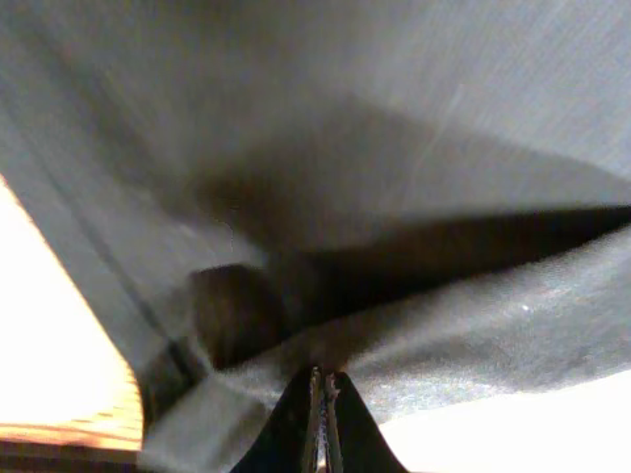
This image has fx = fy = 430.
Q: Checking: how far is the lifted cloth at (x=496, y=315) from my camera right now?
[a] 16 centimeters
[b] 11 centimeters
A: [a] 16 centimeters
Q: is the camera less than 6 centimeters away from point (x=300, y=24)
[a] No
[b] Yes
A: [a] No
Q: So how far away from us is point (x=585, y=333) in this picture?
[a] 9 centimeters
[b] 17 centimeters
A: [b] 17 centimeters
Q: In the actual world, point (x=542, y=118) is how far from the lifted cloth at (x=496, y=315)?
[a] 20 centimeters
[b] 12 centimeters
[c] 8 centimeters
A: [c] 8 centimeters
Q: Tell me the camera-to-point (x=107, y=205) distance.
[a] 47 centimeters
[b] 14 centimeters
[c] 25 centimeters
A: [b] 14 centimeters
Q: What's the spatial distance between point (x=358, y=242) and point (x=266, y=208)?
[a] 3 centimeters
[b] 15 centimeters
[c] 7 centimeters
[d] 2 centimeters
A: [a] 3 centimeters
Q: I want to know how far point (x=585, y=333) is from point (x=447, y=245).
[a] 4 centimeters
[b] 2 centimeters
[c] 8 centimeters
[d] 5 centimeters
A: [c] 8 centimeters
